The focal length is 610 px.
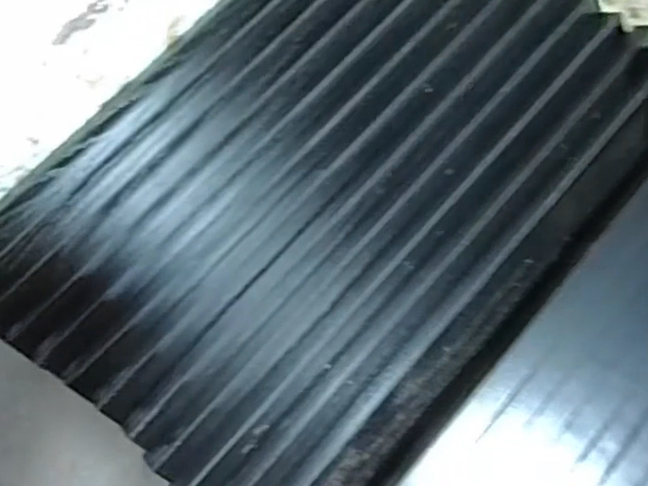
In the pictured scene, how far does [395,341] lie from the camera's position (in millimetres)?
333

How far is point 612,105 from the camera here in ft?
1.261

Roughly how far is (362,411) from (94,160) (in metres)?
0.214

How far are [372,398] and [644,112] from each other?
0.245m

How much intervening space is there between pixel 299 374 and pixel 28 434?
1129 millimetres

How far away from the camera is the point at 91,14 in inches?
13.16

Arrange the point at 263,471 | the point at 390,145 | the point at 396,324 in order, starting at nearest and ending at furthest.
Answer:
the point at 263,471, the point at 396,324, the point at 390,145

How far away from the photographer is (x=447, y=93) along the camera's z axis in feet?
1.249

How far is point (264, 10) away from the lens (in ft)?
1.295

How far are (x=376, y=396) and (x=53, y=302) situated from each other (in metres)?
0.186

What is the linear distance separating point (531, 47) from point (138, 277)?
0.275 meters

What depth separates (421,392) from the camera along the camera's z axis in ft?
1.096

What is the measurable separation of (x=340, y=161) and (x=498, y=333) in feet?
0.454

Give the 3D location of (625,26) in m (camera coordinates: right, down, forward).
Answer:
(0.190, -0.135, 0.404)

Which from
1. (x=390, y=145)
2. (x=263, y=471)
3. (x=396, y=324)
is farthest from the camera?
(x=390, y=145)

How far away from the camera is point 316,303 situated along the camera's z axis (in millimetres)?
341

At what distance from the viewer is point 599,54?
398 millimetres

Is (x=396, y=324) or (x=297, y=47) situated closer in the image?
(x=396, y=324)

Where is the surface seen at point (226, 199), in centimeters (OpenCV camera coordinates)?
(-5.7, -2.4, 35.8)

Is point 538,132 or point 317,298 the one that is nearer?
point 317,298

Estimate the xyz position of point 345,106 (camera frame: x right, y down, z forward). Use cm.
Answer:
(1.2, -8.1, 37.6)

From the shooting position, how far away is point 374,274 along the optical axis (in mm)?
347

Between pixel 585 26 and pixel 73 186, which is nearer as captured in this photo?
pixel 73 186
